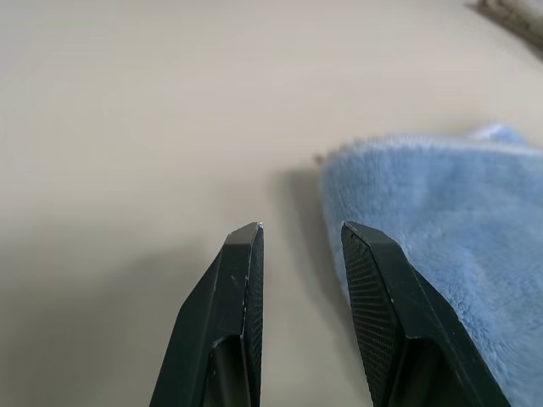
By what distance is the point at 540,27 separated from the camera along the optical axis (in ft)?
1.490

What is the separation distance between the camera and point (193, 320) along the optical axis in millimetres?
65

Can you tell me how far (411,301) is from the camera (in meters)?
0.064

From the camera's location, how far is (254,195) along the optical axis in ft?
0.520

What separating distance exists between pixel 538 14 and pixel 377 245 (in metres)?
0.577

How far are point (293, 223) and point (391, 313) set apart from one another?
8.8 cm

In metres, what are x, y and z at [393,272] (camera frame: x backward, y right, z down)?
(-0.070, 0.026, 0.014)

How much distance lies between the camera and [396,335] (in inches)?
2.40

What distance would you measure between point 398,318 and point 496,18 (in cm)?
62.5

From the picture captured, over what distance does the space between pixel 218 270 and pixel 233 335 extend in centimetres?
1.8

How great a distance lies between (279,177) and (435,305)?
10.7 cm

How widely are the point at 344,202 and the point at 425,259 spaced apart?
40mm

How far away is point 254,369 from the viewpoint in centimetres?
6.8

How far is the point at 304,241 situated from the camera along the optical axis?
0.146m

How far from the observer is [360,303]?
82 millimetres

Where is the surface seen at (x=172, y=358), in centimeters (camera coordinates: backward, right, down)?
(-6.0, -1.8, 2.8)

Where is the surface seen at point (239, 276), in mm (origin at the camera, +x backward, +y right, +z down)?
(-72, -7, 16)

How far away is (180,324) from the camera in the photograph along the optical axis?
2.56 inches
